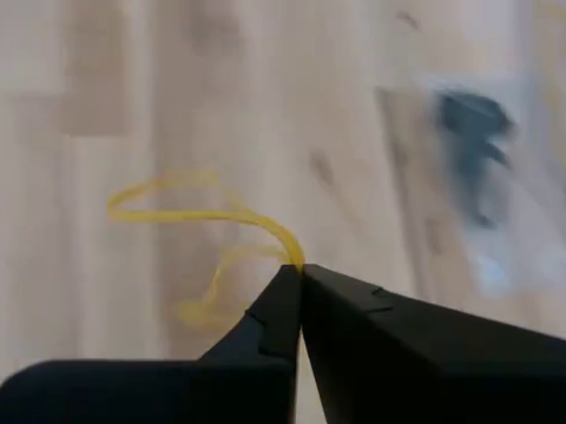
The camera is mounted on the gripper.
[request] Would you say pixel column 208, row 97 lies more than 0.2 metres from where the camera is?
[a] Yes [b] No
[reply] [a] Yes
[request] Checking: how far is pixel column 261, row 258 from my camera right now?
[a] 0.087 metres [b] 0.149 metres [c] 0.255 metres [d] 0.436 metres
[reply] [c] 0.255 metres
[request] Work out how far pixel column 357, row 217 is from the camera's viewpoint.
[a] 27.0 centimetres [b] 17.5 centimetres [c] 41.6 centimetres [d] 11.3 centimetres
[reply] [a] 27.0 centimetres
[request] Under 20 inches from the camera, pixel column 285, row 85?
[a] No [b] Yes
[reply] [b] Yes
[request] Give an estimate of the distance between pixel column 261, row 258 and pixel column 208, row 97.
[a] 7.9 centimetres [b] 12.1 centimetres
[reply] [b] 12.1 centimetres
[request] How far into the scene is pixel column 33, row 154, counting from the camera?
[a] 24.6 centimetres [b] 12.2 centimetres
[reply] [a] 24.6 centimetres
